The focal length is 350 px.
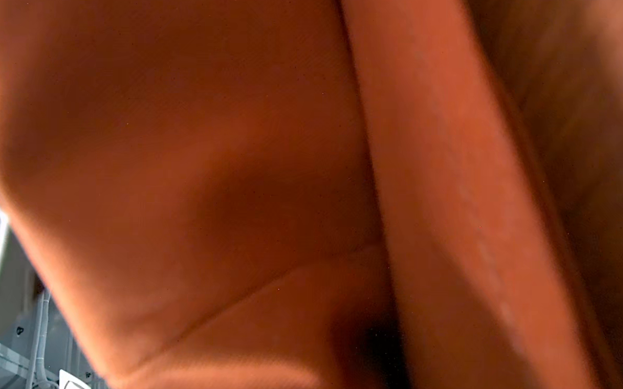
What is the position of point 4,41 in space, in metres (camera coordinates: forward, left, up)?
(0.063, 0.050, 0.024)

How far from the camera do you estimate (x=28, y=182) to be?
0.067 meters

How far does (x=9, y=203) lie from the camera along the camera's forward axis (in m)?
0.068

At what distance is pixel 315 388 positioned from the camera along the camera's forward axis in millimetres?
67

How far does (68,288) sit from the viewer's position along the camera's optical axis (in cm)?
7.6

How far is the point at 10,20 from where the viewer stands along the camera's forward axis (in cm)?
6.3

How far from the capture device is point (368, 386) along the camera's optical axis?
0.239 ft

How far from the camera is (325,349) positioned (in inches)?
2.73

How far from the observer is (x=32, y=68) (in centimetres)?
6.3

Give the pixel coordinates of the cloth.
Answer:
(188, 139)

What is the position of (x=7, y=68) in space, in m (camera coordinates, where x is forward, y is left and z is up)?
(0.063, 0.050, 0.020)
